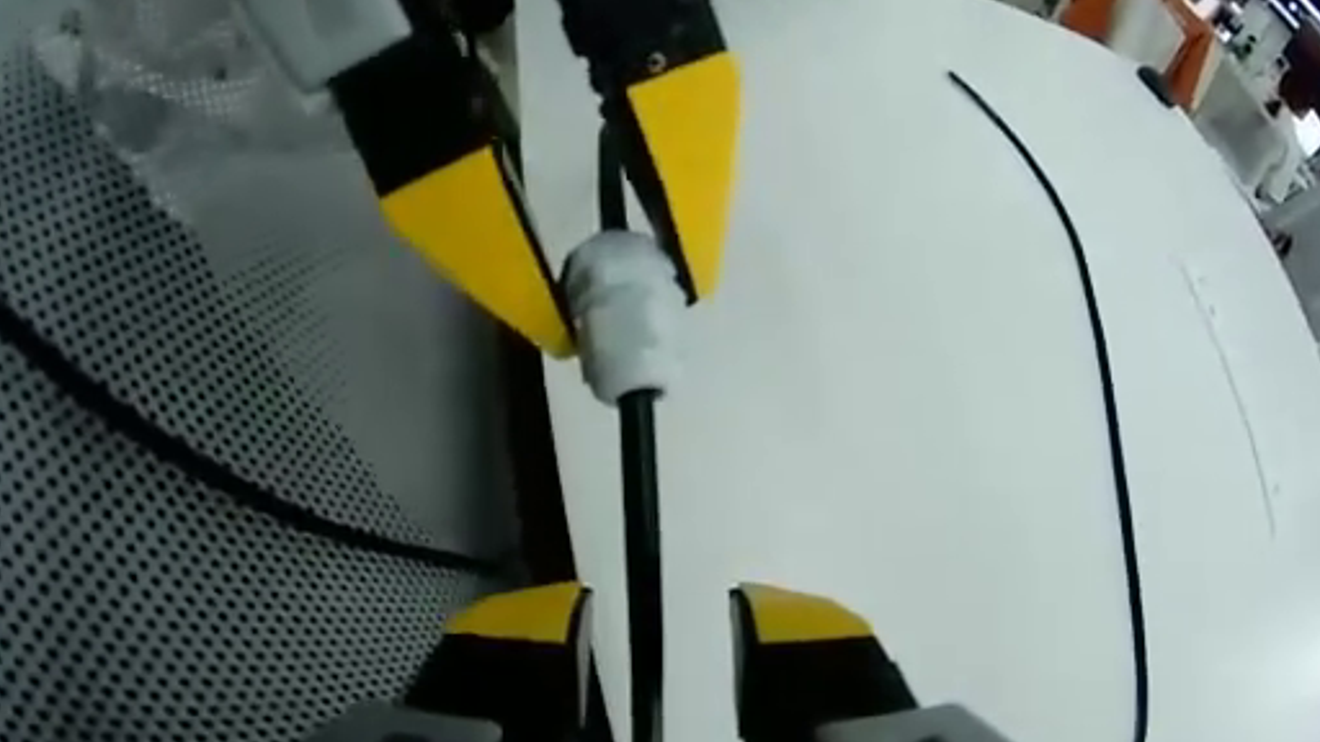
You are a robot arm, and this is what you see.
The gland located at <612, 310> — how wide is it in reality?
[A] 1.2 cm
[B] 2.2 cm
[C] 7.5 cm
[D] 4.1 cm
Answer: B
